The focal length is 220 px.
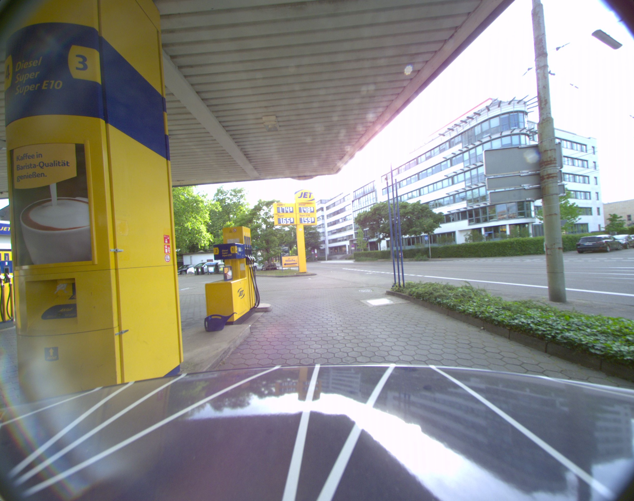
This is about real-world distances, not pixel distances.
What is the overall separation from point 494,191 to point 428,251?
29.2m

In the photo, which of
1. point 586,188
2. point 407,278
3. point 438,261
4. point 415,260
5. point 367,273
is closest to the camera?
point 407,278

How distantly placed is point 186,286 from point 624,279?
23712 millimetres

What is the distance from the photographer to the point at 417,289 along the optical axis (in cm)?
763

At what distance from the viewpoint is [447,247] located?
30219mm

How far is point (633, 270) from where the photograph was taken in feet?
35.9

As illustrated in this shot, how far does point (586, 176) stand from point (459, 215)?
31.4 m

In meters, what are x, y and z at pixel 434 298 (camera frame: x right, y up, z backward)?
(3.13, -1.22, -5.98)

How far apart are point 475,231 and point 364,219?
15.8 metres

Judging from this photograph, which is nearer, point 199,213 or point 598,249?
point 598,249

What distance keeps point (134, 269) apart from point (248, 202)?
62415 millimetres

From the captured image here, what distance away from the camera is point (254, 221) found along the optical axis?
2897 centimetres

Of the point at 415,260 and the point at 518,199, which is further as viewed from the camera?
the point at 415,260

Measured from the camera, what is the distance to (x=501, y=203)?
20.6ft

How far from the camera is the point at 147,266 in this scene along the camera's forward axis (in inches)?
94.1

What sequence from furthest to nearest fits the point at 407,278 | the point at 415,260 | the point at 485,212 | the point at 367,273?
the point at 485,212
the point at 415,260
the point at 367,273
the point at 407,278

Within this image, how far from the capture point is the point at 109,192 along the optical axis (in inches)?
79.3

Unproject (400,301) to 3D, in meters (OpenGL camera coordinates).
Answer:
(2.71, -1.60, -7.39)

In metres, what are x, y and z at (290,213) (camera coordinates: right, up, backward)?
(-2.54, 3.64, -20.62)

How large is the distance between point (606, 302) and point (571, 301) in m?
0.67

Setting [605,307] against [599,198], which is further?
[599,198]

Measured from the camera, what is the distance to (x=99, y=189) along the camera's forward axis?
1.92 m

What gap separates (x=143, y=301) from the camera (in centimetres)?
230
